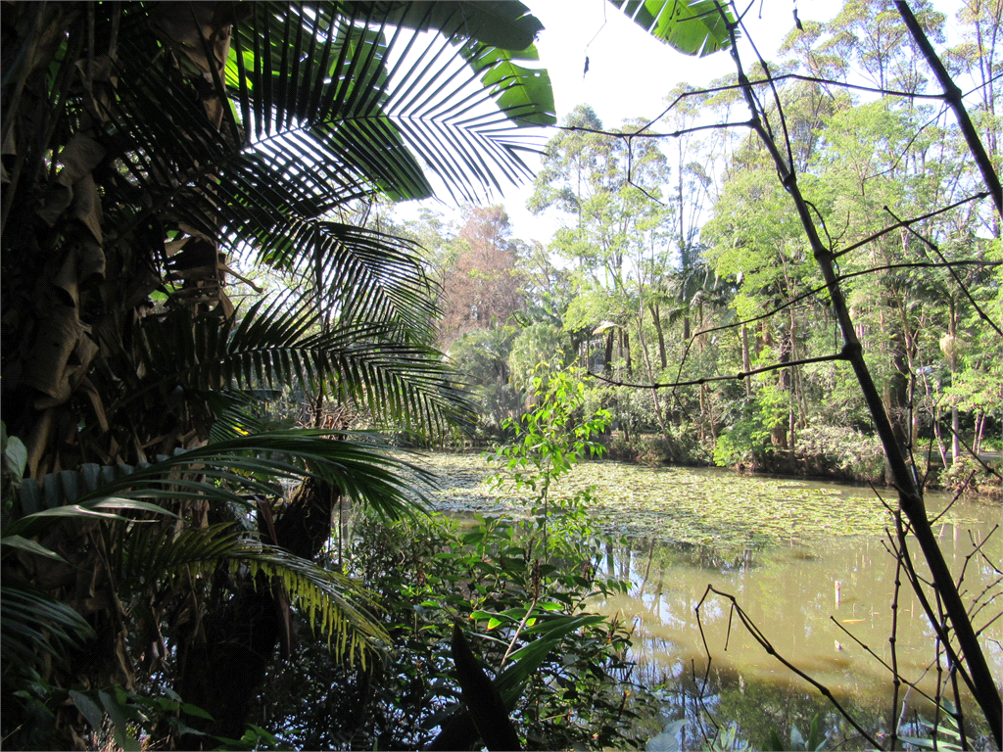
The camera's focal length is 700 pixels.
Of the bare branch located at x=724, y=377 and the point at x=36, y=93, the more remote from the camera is the point at x=36, y=93.
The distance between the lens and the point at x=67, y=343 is 2.17 metres.
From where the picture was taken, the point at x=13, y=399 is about 2.17 metres away.
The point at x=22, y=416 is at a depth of 2.18 metres.
